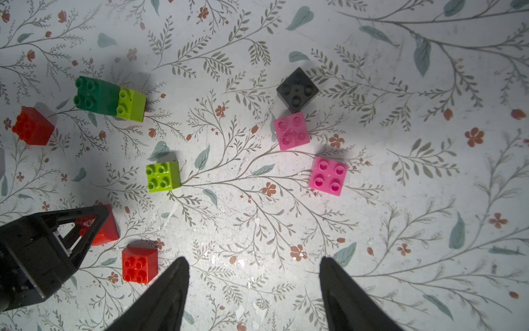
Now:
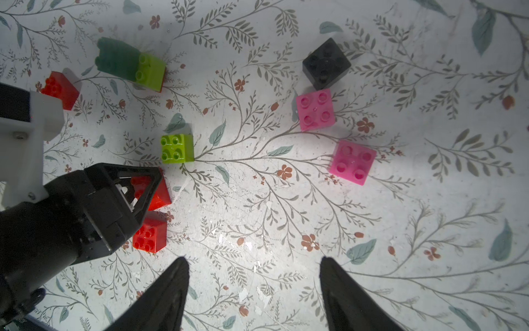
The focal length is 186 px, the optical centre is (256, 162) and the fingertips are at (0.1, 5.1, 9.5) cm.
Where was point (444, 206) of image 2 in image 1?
[408, 206]
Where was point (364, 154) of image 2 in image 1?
[338, 168]
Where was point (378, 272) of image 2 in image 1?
[361, 272]
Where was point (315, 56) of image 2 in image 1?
[287, 84]
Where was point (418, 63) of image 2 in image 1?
[375, 85]
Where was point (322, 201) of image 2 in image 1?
[305, 213]
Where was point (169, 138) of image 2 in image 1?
[155, 167]
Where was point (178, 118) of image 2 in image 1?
[162, 145]
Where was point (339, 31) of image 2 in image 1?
[306, 59]
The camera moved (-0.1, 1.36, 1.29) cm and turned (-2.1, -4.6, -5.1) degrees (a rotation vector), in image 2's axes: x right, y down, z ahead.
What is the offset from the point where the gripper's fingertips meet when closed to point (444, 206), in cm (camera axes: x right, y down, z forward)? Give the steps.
Match in image 1: (408, 206)
Lens distortion: small, but non-square pixels can throw off triangulation
Depth by eye ≈ 16.9 cm
Right of the camera ≈ 17.2 cm
Down from the camera ≈ 3.7 cm
From the fingertips = (right, down, depth) - fingertips = (17.2, 3.7, 16.9) - (0.1, 5.1, 9.5) = (17.1, -1.4, 7.4) cm
Between the fingers? no
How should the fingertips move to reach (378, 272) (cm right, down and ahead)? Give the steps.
Match in image 1: (361, 272)
Lens distortion: small
Without the rotation = (361, 272) rotated by (2.1, 4.6, 5.1) degrees = (369, 278)
Parallax in x = 369 - 378 = -9 px, too small to triangulate
Depth by eye ≈ 18.5 cm
Right of the camera ≈ 12.3 cm
Down from the camera ≈ 10.3 cm
From the fingertips = (right, down, depth) - fingertips = (12.3, 10.3, 18.5) - (0.1, 5.1, 9.5) = (12.2, 5.2, 9.0) cm
Between the fingers? no
